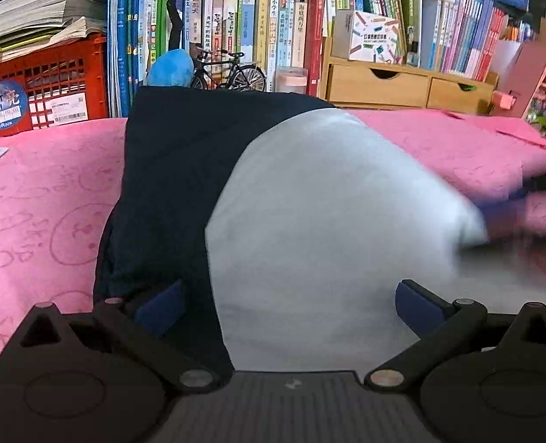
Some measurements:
So how far away from us is the spot at (222, 59) in this picture? Roughly is fine. Approximately 482 millimetres.
In this image, which is closer: the spot at (192, 33) or the spot at (446, 343)? That's the spot at (446, 343).
If I'm looking through this camera, how far away is the spot at (402, 21)? Roughly is fine. 555 millimetres, roughly.
distance from camera to the spot at (469, 416)? Roughly is fine. 42 millimetres, roughly.
Camera-to-spot at (156, 57) range? Roughly is fine. It's 422 millimetres away.
please estimate depth for the spot at (140, 57)
Roughly is fine. Depth: 409 millimetres.
